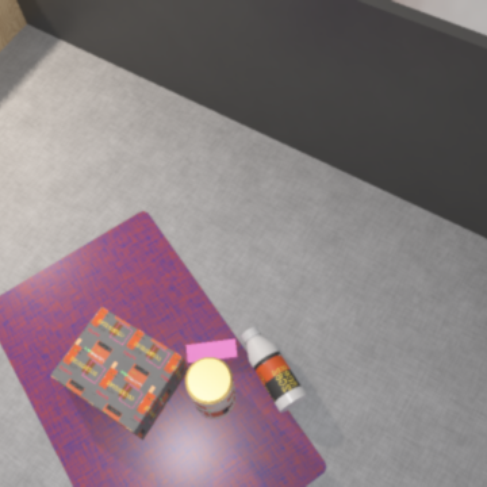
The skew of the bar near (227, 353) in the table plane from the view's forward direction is 86°.
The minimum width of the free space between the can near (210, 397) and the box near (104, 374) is 1.0 inches.
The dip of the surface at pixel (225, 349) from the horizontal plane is 1°.
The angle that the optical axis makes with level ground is 64°.
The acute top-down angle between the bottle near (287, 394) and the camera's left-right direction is 59°.
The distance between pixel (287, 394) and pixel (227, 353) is 4.6 inches.
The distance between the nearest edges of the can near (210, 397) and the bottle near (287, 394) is 1.6 inches.
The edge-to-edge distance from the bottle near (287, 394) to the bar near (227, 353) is 0.4 inches.
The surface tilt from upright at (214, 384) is 90°.
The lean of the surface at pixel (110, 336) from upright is 90°.
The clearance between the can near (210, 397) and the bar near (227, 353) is 0.9 inches.
